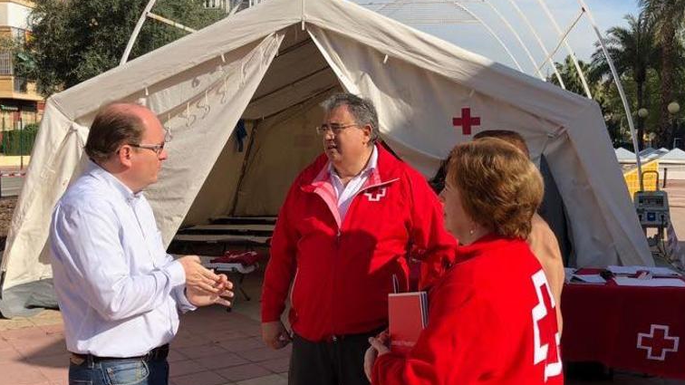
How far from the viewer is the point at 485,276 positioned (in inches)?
67.9

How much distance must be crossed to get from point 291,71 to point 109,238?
6.94 m

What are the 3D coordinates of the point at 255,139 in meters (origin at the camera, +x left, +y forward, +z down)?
(1.37, 11.46, -0.84)

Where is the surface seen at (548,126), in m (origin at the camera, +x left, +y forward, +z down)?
(-1.74, 6.13, -0.56)

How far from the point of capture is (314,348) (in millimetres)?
3011

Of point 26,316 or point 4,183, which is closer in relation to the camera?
point 26,316

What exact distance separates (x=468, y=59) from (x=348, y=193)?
10.9 ft

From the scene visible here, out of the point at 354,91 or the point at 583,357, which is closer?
the point at 583,357

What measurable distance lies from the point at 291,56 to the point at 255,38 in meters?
1.93

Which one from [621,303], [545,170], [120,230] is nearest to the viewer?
[120,230]

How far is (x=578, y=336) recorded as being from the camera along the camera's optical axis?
187 inches

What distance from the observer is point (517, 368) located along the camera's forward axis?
1.76 metres

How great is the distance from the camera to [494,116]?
623 cm

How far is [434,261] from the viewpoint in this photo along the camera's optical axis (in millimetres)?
3094

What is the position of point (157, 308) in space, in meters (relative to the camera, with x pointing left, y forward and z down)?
(0.60, 2.39, 0.38)

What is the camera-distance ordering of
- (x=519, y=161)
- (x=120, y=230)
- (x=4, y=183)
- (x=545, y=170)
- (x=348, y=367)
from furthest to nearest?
(x=4, y=183), (x=545, y=170), (x=348, y=367), (x=120, y=230), (x=519, y=161)

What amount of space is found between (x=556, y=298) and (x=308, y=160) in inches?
365

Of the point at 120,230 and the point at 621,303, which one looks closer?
the point at 120,230

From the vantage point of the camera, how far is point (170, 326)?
245 centimetres

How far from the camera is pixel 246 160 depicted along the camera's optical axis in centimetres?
1167

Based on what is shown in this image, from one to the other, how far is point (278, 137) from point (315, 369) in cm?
887

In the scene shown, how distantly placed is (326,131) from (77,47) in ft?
60.2

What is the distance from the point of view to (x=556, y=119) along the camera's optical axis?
6048 mm
